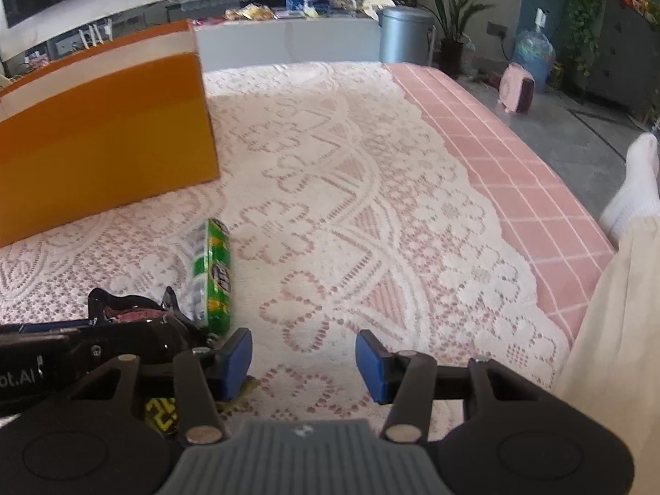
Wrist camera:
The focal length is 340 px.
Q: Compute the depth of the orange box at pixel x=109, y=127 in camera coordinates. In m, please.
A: Looks like 0.213 m.
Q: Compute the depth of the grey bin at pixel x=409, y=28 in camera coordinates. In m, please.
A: Looks like 1.219 m.
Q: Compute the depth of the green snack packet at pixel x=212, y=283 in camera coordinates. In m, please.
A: Looks like 0.187 m.
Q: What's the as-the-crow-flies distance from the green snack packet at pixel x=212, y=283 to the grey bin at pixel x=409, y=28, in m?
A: They're about 1.543 m apart.
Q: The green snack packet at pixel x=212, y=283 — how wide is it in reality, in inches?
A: Close to 0.9 in.
